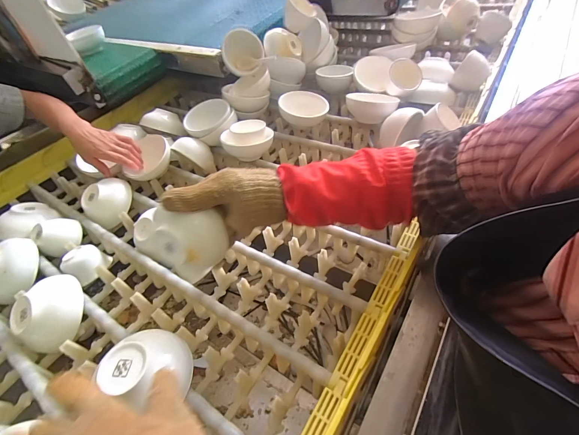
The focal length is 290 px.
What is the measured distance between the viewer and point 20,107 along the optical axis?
651 millimetres

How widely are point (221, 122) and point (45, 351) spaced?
1.698 feet

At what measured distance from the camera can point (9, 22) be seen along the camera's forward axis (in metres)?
0.730

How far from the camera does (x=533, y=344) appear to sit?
0.596 feet

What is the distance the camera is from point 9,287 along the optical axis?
1.642ft

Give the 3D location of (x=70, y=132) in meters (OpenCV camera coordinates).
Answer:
(-0.454, -0.175, 0.610)

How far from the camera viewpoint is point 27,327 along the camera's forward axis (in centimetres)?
42.0

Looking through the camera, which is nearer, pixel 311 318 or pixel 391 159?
pixel 391 159

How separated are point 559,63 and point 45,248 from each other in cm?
170.8

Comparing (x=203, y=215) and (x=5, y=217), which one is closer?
(x=203, y=215)

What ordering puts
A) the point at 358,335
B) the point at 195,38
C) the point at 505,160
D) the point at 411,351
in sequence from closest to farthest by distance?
the point at 505,160 → the point at 411,351 → the point at 358,335 → the point at 195,38

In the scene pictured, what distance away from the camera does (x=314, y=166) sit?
39.1cm

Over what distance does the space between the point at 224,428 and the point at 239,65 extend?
2.431ft

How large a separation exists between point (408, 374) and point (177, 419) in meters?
0.232

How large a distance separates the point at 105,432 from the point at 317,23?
0.864 meters

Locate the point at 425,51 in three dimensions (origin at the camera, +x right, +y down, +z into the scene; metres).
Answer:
(0.389, -0.475, 0.841)

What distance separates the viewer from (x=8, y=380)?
449 millimetres

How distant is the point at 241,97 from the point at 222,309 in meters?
0.490

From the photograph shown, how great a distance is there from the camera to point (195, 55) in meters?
0.737

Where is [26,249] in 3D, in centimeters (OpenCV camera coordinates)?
(-47.7, 5.7, 53.3)

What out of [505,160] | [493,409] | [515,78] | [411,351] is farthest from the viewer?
[515,78]

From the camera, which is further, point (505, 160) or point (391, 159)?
point (391, 159)

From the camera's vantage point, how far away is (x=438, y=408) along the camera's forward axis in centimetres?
25.9
